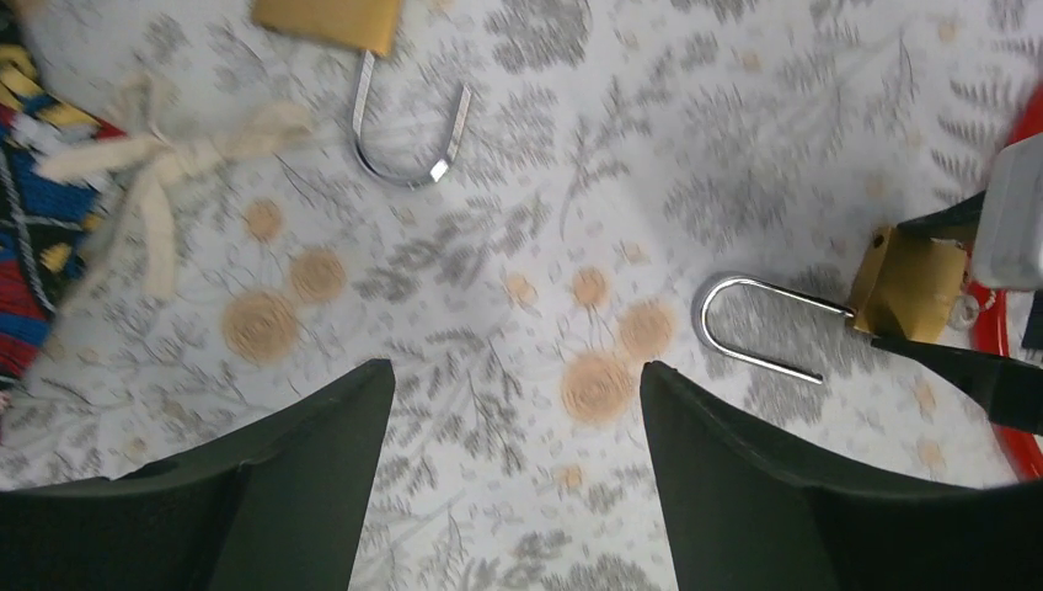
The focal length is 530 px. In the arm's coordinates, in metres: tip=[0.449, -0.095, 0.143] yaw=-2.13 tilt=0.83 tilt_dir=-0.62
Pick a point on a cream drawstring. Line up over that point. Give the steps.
Cream drawstring: at (277, 128)
Going straight down, the gripper lands at: (504, 324)
Gap right in the picture ≈ -0.110 m
Gap up in the picture ≈ 0.097 m
Picture right, in the arm's axes = (cos(yaw), sin(yaw)) = (cos(-2.13), sin(-2.13)) = (-0.531, -0.848)
Picture up, in the arm's axes = (-sin(yaw), cos(yaw)) = (0.848, -0.531)
Move = gap right · picture right + gap up · picture up = -0.110 · (-0.531, -0.848) + 0.097 · (0.848, -0.531) = (0.141, 0.042) m
New position = tip + move = (0.449, -0.095) + (0.141, 0.042) = (0.590, -0.053) m
Distance to move = √(0.141² + 0.042²) = 0.147 m
Lined up already (within 0.02 m)? 0.147 ≥ 0.02, so no
